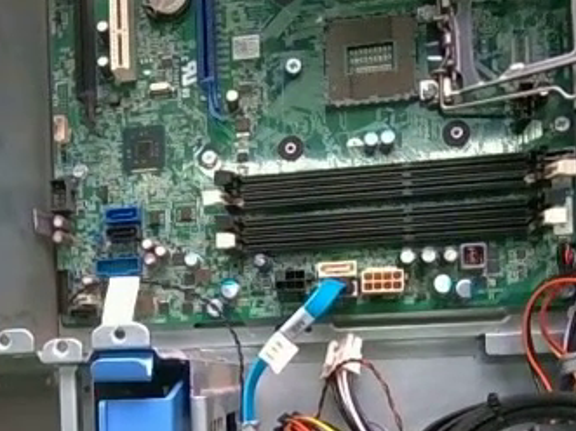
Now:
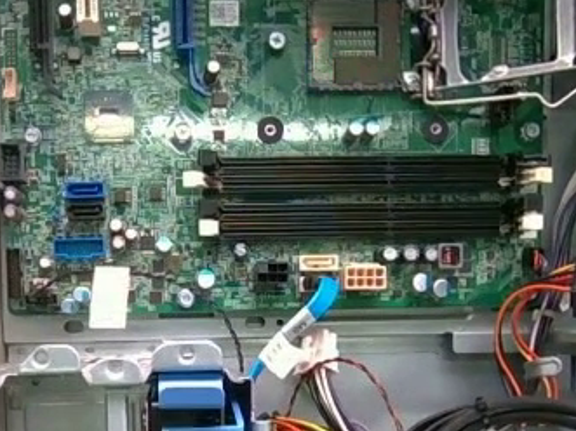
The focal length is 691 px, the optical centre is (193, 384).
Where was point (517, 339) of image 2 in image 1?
[547, 338]
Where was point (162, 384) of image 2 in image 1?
[98, 361]
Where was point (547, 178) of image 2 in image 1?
[571, 169]
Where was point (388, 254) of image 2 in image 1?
[406, 257]
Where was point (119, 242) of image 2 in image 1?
[149, 259]
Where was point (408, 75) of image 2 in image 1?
[425, 84]
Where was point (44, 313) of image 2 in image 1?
[91, 326]
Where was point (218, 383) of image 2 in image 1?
[147, 359]
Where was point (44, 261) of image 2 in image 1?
[87, 279]
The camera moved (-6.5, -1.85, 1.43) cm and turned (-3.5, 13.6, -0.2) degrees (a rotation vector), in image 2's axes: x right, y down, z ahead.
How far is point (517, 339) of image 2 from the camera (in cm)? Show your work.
Same point in image 1: (547, 338)
Lens distortion: small
Corrected for the turn = (547, 338) rotated by (3.5, -13.6, 0.2) degrees = (361, 302)
Parallax in x = 361 − 517 = -156 px
Pixels from centre = 361 − 193 = 168 px
Depth = (focal length × move right − pixels from centre × move ahead) / parallax = (691 × (-6.5) − 168 × 1.43) / (-156) = (-4491.5 − 240.24) / (-156) = -4731.74 / (-156) = 30.3 cm
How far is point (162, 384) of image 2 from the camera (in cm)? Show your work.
Same point in image 1: (98, 361)
Lens distortion: small
Corrected for the turn = (98, 361) rotated by (3.5, -13.6, 0.2) degrees = (-79, 315)
Parallax in x = -79 − 162 = -241 px
Pixels from centre = -79 − 193 = -272 px
Depth = (focal length × move right − pixels from centre × move ahead) / parallax = (691 × (-6.5) − (-272) × 1.43) / (-241) = (-4491.5 − (-388.96)) / (-241) = -4102.54 / (-241) = 17.0 cm
